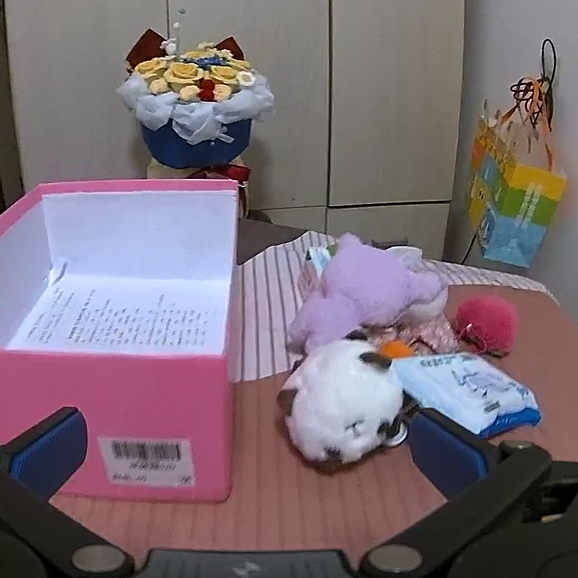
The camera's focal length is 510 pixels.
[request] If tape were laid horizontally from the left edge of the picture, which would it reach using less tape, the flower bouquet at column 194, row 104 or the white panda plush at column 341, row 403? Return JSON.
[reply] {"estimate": "the flower bouquet"}
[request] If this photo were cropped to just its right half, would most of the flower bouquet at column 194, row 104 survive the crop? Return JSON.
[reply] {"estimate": "no"}
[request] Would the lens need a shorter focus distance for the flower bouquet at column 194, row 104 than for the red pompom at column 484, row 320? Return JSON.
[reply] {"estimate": "no"}
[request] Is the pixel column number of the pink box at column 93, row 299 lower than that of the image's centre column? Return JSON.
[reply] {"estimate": "yes"}
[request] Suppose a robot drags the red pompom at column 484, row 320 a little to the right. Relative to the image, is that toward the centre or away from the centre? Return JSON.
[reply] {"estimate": "away from the centre"}
